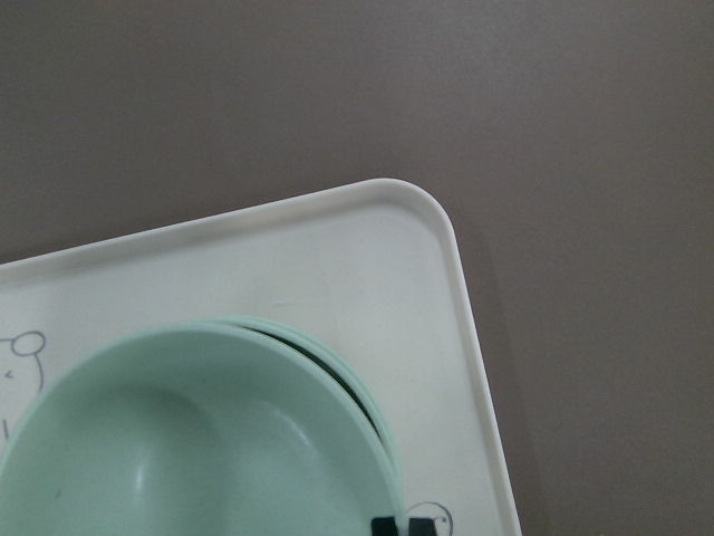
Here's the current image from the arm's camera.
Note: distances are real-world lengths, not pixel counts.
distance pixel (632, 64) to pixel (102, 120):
271 mm
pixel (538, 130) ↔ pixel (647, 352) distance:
119 mm
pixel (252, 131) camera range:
266 mm
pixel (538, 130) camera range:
253 mm
